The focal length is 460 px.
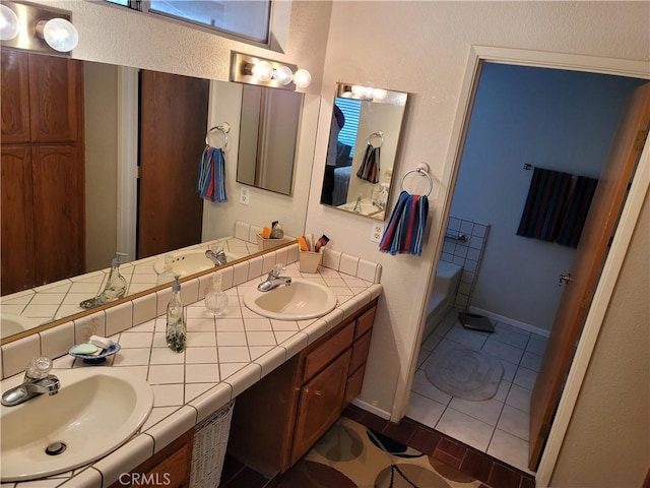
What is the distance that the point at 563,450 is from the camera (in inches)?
89.7

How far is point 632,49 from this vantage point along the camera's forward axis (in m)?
1.88

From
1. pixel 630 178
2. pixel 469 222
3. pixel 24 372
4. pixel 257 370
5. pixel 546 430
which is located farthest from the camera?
pixel 469 222

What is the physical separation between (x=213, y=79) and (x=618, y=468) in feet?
8.36

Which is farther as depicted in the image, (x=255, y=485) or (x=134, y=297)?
(x=255, y=485)

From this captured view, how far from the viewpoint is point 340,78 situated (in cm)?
250

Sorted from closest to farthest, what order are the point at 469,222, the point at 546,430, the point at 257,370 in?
the point at 257,370 < the point at 546,430 < the point at 469,222

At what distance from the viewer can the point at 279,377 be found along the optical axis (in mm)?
2049

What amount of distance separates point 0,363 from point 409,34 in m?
2.15

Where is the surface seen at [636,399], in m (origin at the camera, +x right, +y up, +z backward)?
(1.39, -0.69, -2.07)

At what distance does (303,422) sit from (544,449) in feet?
4.17

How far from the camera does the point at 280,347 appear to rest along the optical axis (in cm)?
181

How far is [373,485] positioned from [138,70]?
2110 millimetres

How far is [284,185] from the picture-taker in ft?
8.68

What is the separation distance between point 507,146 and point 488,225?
2.33 feet

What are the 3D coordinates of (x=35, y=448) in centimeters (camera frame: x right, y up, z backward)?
(-80, -56, -127)

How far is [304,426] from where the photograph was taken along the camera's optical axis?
2189mm

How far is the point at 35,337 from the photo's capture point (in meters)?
1.43

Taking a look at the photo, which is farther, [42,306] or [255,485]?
[255,485]

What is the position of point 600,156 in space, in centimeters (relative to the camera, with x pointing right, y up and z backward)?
(220, 70, -371)

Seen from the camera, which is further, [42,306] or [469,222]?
[469,222]

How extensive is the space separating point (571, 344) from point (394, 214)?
107 cm

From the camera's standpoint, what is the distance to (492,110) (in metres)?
4.07
